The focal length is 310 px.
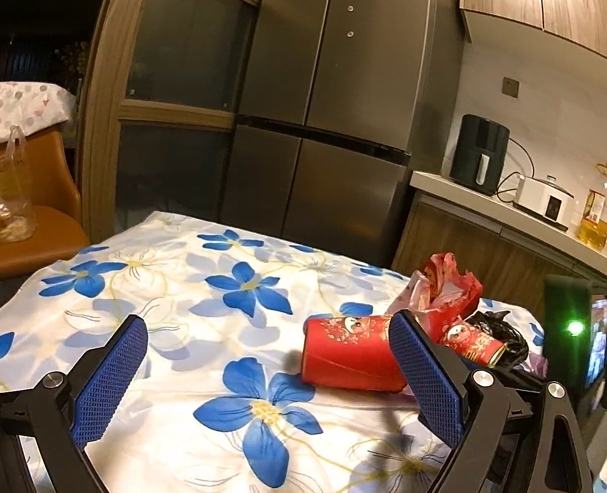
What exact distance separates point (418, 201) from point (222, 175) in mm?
824

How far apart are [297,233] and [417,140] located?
20.35 inches

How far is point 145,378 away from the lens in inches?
7.08

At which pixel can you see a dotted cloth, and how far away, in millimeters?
[22,108], 613 millimeters

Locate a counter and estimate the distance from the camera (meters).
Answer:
[521,215], 0.735 meters

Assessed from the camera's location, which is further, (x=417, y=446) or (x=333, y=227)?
(x=333, y=227)

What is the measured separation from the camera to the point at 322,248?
3.380 feet

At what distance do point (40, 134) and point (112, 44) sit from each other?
40.3 centimetres

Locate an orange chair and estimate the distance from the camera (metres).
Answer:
(57, 226), 0.687 metres

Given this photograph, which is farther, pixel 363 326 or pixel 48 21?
pixel 48 21

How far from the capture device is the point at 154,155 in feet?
3.273

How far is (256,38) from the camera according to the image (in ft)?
3.289

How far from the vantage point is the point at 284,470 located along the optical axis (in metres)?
0.149

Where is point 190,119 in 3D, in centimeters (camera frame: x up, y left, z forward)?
(48.5, 42.3, 103.1)

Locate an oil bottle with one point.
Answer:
(596, 210)

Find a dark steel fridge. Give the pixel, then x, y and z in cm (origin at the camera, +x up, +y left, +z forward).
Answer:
[337, 80], at (52.2, -11.9, 86.2)

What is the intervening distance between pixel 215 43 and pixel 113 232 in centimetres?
85.9

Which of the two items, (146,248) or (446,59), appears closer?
(146,248)

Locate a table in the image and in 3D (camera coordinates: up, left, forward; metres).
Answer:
(152, 265), at (-0.023, 0.174, 0.323)

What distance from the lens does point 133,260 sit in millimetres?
319

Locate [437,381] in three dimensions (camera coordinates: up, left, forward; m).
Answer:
(-0.038, -0.039, 0.075)

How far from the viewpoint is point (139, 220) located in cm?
106.0

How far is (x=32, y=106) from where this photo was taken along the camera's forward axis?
2.108 ft
